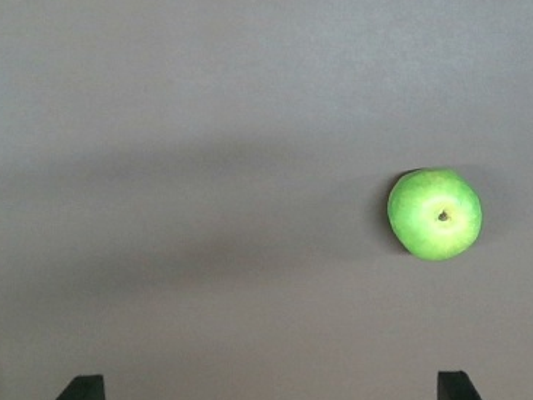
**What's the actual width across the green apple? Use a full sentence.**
Measured across, the green apple comes to 8 centimetres.

